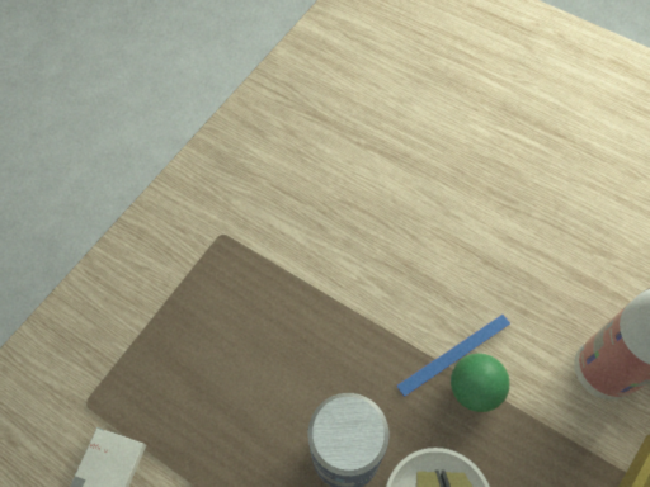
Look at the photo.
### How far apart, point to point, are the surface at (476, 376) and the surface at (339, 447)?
approx. 16 centimetres

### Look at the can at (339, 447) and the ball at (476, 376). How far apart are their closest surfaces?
approx. 8 centimetres

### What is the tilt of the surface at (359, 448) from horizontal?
approx. 0°

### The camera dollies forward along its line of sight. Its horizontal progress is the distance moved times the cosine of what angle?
approx. 64°

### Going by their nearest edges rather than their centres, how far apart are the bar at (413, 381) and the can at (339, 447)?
approx. 5 centimetres

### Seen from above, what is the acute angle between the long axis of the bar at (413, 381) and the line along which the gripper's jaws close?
approx. 35°

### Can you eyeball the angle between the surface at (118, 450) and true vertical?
approx. 90°

